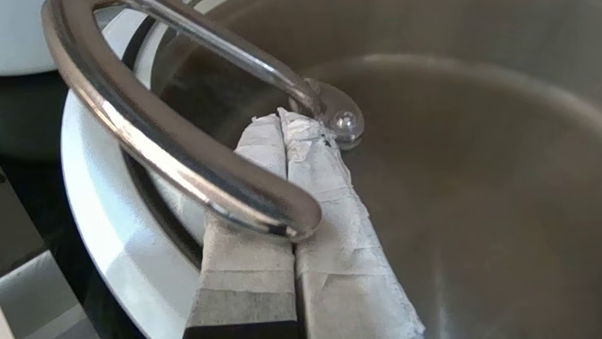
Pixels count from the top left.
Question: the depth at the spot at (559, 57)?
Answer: About 325 millimetres

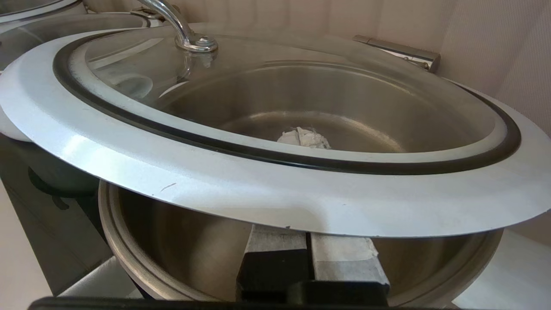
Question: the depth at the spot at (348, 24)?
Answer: About 374 millimetres

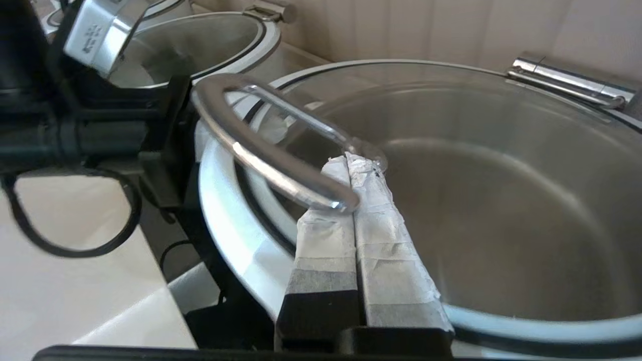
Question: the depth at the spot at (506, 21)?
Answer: About 347 millimetres

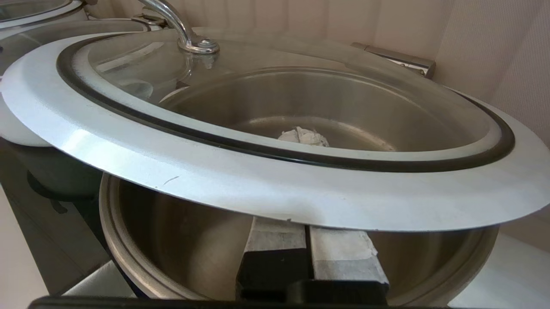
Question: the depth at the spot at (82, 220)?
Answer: About 325 millimetres

